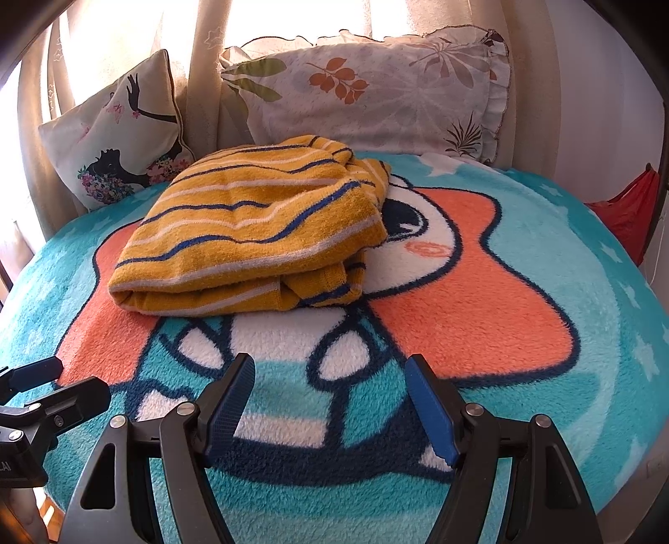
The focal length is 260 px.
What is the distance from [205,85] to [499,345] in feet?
1.75

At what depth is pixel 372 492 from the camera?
3.17 inches

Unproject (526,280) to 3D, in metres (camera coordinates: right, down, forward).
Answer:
(0.156, -0.006, 0.161)

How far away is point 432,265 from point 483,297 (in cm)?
4.5

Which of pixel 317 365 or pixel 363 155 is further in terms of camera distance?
pixel 363 155

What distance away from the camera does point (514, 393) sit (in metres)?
0.10

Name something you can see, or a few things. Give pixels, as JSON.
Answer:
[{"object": "red cloth", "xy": [627, 214]}]

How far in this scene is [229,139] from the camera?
1.331ft

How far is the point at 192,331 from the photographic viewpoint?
14.7cm

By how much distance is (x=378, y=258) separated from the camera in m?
0.19

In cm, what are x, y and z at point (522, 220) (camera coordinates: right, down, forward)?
(21.3, -7.5, 22.0)

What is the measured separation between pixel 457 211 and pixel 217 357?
25.4 centimetres

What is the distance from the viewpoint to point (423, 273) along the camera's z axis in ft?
0.57

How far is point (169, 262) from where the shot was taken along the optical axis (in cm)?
14.3

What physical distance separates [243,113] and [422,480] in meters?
0.48

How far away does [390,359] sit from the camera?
0.421 feet

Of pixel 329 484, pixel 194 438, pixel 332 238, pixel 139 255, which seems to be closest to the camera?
pixel 194 438

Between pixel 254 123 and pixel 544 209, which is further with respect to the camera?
pixel 254 123
